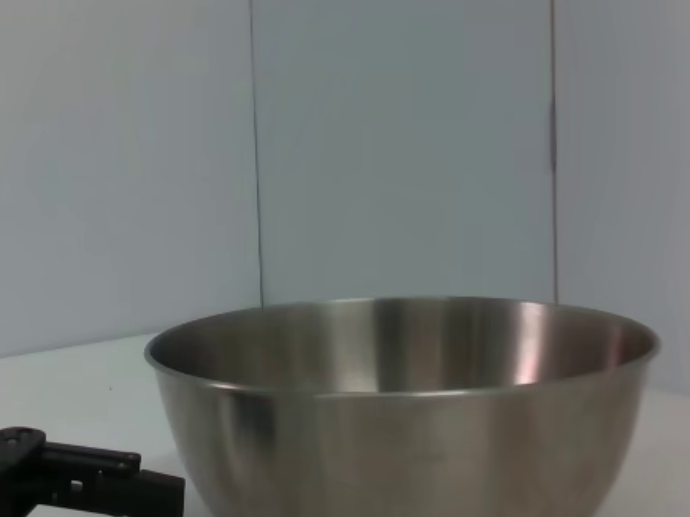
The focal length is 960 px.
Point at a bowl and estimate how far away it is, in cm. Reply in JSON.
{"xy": [378, 441], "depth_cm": 33.3}
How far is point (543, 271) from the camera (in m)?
0.732
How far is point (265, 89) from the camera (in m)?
0.997
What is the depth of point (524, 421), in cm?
33.2
